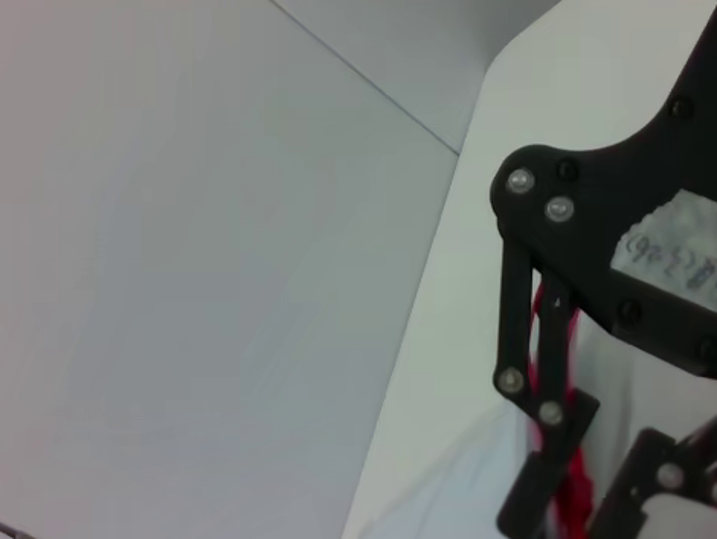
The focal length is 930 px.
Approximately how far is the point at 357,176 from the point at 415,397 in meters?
0.181

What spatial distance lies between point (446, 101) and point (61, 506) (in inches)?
18.76

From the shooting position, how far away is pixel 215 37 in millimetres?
625

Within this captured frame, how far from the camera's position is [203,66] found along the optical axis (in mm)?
607

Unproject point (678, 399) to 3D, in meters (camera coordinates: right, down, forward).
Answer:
(0.130, 0.053, 0.386)

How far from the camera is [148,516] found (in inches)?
18.17

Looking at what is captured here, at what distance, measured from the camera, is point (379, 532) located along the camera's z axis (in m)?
0.510

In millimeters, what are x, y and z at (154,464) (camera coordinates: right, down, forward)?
(-105, 101, 474)

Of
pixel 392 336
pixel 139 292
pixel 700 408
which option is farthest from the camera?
pixel 392 336

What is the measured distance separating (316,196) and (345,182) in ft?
0.112

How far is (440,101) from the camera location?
0.774 m

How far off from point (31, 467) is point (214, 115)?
10.27 inches

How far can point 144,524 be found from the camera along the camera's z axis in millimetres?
458

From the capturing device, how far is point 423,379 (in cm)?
58.2

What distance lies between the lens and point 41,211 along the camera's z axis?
48.2 centimetres

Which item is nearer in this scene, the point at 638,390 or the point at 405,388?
the point at 638,390

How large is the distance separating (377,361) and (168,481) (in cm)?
18.0

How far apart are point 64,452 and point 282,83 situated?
318 mm

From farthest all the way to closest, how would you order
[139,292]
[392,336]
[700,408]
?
[392,336] > [139,292] > [700,408]

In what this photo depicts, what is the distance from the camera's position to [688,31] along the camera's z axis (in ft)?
1.888

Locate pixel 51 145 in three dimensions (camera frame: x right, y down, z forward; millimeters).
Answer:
(-166, -67, 501)

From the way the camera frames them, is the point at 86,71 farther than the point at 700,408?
Yes

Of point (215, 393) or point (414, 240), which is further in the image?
point (414, 240)
